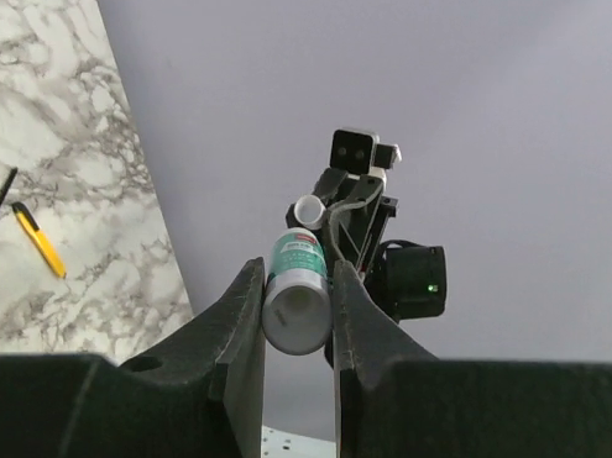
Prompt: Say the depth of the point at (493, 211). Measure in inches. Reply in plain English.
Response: Seen from the camera, the point at (493, 211) lies at a depth of 31.4 in.

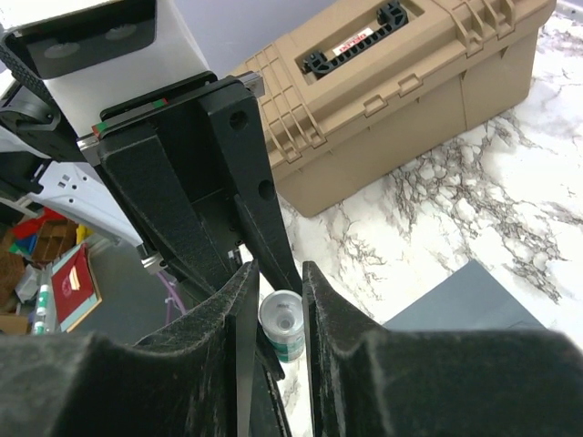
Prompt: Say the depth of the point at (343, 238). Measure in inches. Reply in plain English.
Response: Seen from the camera, the point at (343, 238) lies at a depth of 23.6 in.

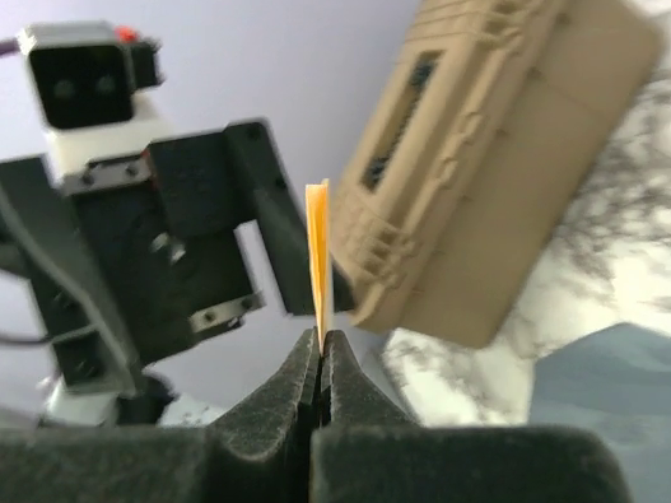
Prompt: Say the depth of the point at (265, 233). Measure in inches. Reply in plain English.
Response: Seen from the camera, the point at (265, 233) lies at a depth of 9.5 in.

